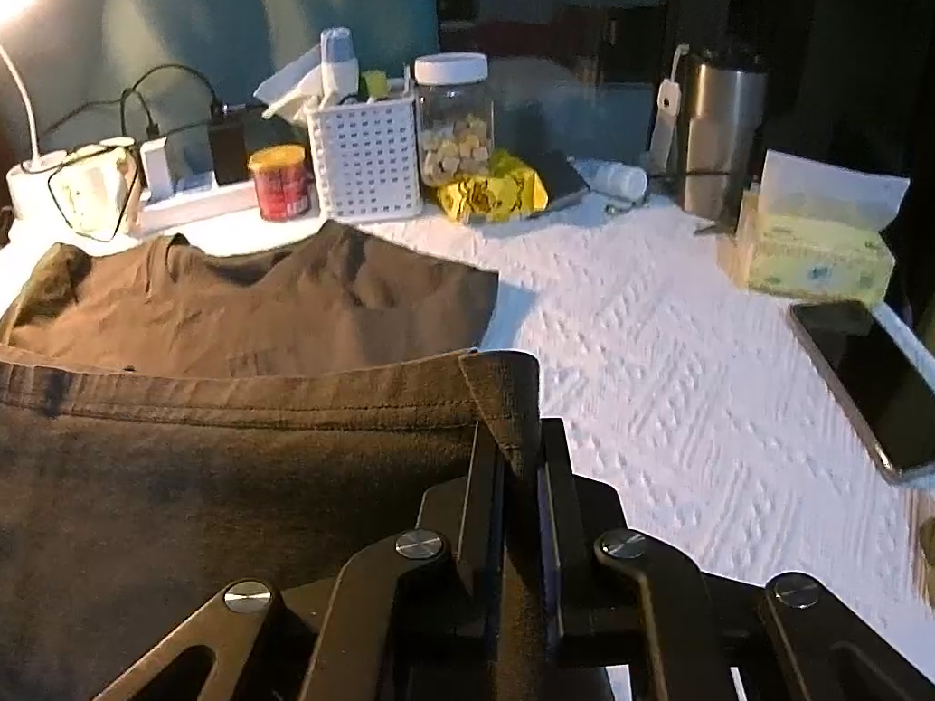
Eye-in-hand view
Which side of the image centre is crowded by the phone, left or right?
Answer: Right.
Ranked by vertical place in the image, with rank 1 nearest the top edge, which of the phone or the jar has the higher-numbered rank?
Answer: The phone.
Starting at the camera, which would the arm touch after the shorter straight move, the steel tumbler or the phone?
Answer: The phone.
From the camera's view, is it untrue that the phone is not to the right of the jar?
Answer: Yes.
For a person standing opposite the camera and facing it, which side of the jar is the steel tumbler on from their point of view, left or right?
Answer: Left.
